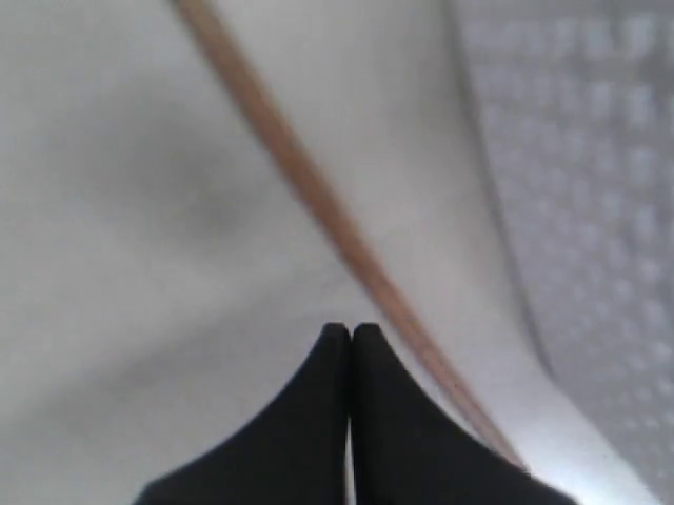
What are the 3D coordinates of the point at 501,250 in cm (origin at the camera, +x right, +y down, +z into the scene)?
(4.7, 0.6, 14.9)

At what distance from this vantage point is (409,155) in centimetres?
12.9

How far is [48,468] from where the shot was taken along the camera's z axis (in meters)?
0.129

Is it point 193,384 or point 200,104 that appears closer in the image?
point 200,104

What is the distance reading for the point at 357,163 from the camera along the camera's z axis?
4.95 inches

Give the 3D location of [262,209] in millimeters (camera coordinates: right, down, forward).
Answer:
(-17, -5, 122)

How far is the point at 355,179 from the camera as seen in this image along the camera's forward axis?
0.127 metres

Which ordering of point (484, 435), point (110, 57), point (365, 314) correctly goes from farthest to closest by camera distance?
point (484, 435) → point (365, 314) → point (110, 57)

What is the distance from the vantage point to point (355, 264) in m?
0.136

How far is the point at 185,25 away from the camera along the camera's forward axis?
0.103 m

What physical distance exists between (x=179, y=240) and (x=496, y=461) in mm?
82

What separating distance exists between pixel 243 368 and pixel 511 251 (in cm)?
8.2

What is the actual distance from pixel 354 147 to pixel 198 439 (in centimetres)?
8.8

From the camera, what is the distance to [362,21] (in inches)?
4.46

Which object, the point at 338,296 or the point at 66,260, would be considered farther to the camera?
the point at 338,296

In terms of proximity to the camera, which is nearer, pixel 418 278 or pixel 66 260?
pixel 66 260

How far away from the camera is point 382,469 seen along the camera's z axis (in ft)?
0.202

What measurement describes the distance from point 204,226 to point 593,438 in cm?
16.8

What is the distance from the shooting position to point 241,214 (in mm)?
121

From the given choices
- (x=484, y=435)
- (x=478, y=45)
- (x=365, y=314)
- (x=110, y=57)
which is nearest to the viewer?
(x=110, y=57)

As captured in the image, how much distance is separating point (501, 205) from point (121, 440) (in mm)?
117

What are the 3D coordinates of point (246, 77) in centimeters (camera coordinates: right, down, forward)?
(-1.9, -3.3, 11.0)
